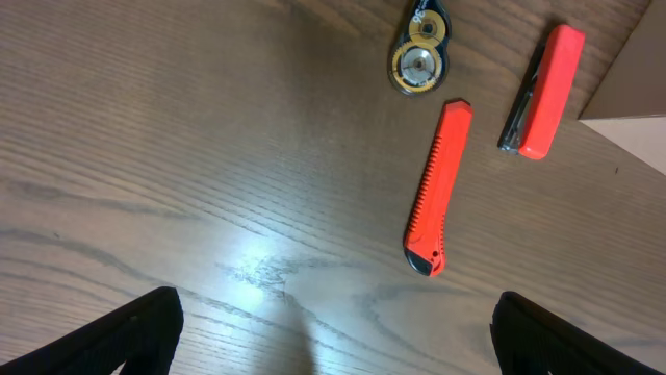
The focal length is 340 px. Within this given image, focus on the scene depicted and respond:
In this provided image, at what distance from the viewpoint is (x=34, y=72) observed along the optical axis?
0.259 metres

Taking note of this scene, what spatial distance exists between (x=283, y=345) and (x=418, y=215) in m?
0.169

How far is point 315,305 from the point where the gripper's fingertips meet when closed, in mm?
219

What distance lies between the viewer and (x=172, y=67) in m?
0.265

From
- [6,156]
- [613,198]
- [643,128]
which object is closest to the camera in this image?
[643,128]

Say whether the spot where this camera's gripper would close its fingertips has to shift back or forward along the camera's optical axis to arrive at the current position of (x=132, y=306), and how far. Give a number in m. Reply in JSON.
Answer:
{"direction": "back", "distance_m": 0.017}

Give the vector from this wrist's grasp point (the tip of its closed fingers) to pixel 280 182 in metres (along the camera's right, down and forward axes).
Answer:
(-0.045, -0.038, 0.188)

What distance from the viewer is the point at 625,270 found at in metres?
0.315

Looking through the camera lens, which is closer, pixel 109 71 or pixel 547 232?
pixel 109 71

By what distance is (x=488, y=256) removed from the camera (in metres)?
0.304

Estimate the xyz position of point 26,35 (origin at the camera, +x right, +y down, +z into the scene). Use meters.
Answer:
(-0.235, -0.116, 0.256)

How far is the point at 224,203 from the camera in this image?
283 millimetres

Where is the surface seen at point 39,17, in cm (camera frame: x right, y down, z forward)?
(-22.4, -13.0, 25.4)

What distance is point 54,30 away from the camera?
0.840 ft

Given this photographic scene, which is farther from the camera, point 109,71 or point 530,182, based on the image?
point 530,182

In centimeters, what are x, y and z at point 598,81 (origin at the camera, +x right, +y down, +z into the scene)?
(22.7, -9.2, 28.7)

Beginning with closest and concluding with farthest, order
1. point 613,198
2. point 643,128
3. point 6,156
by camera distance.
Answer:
point 643,128 < point 6,156 < point 613,198

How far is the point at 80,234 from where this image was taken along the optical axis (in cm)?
28.0

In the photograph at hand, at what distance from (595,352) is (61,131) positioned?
0.344 meters

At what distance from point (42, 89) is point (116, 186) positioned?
9.2 centimetres

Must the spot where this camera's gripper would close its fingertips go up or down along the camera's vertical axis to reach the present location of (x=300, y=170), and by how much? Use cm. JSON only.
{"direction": "up", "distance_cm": 4.9}

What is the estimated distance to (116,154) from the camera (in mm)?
272

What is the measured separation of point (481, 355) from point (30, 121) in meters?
0.439

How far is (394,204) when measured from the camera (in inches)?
11.50

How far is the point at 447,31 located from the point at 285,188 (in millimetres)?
180

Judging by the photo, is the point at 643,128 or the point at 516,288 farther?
the point at 516,288
